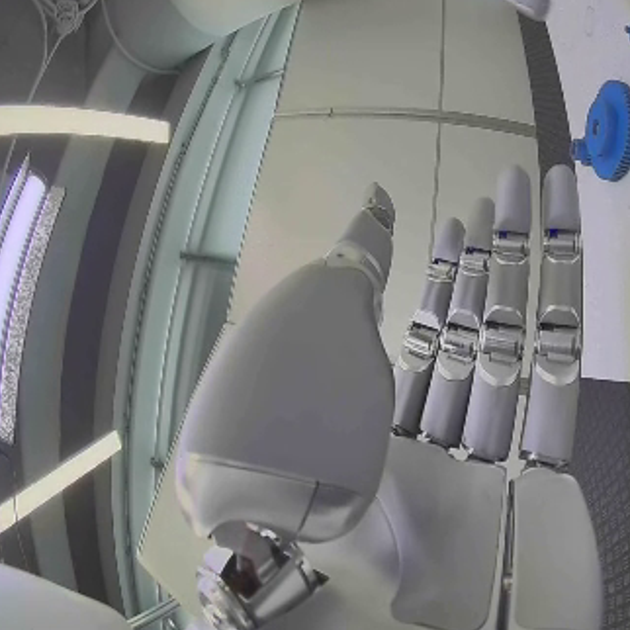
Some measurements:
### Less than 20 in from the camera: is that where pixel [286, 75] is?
nope

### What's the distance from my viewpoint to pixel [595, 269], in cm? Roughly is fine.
14 cm

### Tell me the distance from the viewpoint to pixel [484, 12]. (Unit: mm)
775 mm

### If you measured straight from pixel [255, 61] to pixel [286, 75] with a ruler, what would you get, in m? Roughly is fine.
1.35 m

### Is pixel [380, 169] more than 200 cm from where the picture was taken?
nope

